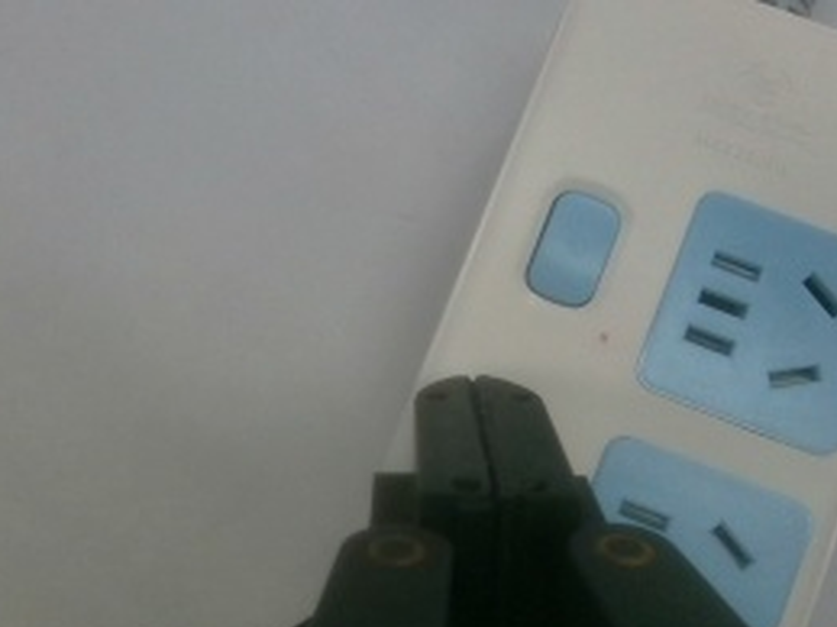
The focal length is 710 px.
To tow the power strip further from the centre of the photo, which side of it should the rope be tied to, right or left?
Right.
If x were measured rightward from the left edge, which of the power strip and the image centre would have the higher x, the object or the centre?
The object.
